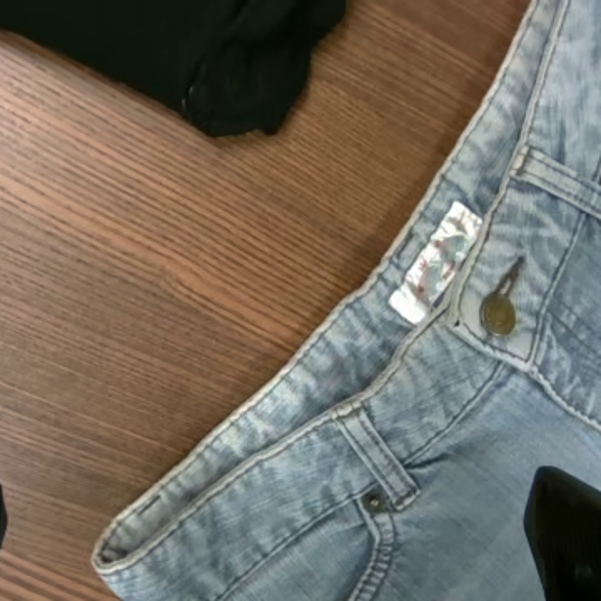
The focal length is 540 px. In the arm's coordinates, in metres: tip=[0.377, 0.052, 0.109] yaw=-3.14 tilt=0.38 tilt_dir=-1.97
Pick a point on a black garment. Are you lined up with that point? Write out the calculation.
Black garment: at (211, 55)
Where the gripper would land: (220, 353)
Gap right in the image ~ -0.005 m
Gap up in the image ~ 0.103 m
Image right, in the arm's axes = (cos(yaw), sin(yaw)) = (cos(-3.14), sin(-3.14)) = (-1.000, -0.002)
Image up, in the arm's axes = (-sin(yaw), cos(yaw)) = (0.002, -1.000)
Move = gap right * image right + gap up * image up = -0.005 * (-1.000, -0.002) + 0.103 * (0.002, -1.000) = (0.005, -0.103) m
New position = tip + move = (0.377, 0.052) + (0.005, -0.103) = (0.382, -0.051) m
Distance to move = sqrt(0.005**2 + (-0.103)**2) = 0.103 m
Lined up (within 0.02 m)? 0.103 >= 0.02, so no
